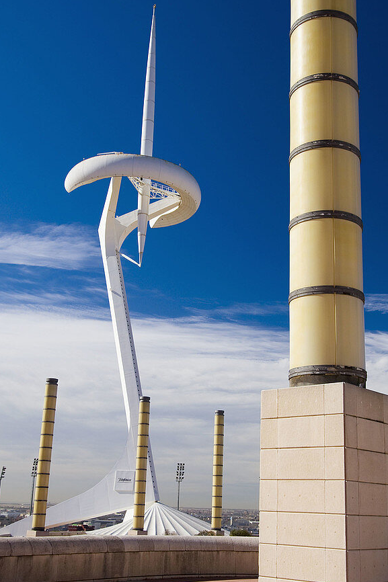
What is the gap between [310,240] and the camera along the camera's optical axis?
12.8 m

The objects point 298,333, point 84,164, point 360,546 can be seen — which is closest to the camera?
point 360,546

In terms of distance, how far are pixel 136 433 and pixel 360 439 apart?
3788cm

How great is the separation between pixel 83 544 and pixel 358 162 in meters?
10.1

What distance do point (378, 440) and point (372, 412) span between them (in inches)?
21.5

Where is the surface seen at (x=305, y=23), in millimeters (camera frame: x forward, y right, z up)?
(14033, 2419, 5782)

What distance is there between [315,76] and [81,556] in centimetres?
1144

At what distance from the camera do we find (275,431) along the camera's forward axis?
38.9ft

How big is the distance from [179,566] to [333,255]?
858 centimetres

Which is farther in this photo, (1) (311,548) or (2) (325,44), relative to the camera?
(2) (325,44)

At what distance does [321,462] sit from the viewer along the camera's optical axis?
11014 mm

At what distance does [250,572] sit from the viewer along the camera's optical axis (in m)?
16.5

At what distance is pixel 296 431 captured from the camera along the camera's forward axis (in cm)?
1152

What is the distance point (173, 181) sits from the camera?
47.2 m

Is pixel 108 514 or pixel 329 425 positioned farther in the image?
pixel 108 514

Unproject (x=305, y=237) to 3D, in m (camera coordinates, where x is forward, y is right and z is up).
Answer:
(12.90, 2.25, 1.07)

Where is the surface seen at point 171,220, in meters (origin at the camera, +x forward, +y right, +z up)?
(54.52, -1.88, 6.01)

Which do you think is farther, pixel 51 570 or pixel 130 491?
pixel 130 491

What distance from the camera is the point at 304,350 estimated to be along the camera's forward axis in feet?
40.3

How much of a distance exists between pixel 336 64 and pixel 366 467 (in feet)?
27.1

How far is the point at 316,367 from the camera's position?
39.4 ft

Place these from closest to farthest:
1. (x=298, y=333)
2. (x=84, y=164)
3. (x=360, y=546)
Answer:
(x=360, y=546), (x=298, y=333), (x=84, y=164)

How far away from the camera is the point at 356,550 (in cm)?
1047
